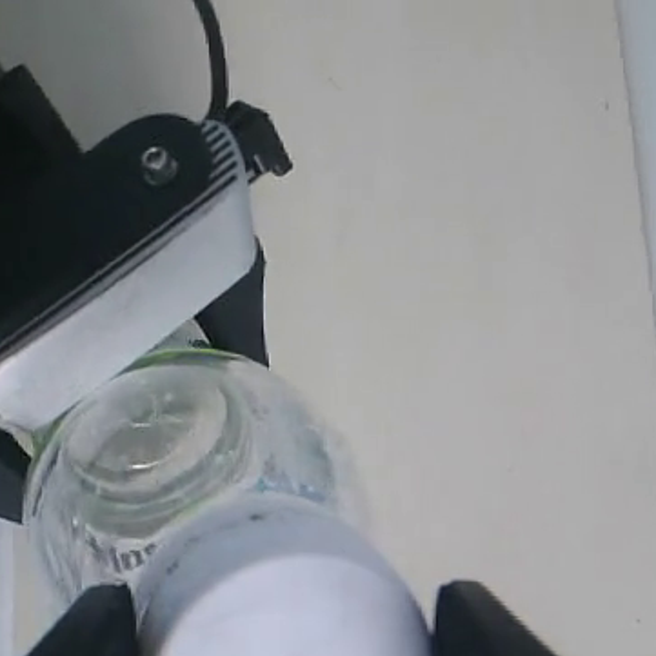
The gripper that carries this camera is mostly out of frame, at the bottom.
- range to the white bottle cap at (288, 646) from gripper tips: 1.9 centimeters
